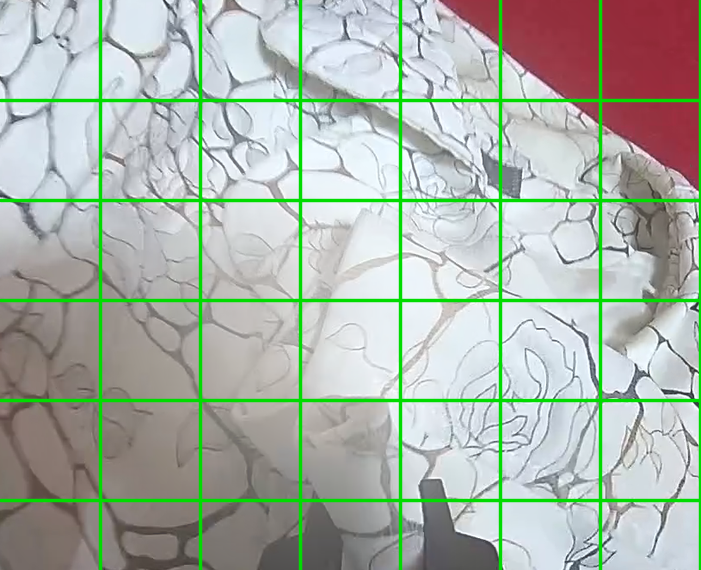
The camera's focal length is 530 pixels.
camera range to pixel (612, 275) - 227 millimeters
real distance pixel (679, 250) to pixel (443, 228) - 130 millimeters
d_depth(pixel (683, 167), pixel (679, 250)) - 170 millimeters
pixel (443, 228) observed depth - 205 millimeters
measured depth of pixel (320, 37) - 197 millimeters
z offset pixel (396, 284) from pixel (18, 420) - 31 millimeters
